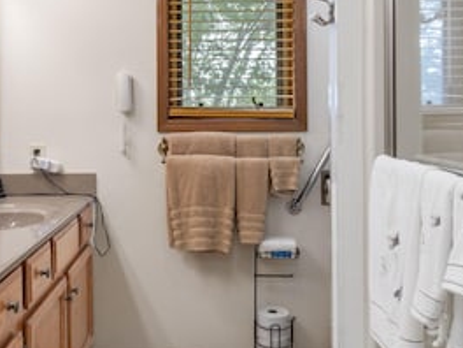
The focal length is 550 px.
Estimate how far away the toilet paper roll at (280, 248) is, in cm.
253.7
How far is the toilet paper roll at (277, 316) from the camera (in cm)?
249.8
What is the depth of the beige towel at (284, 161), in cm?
253.7
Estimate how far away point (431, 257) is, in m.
1.191
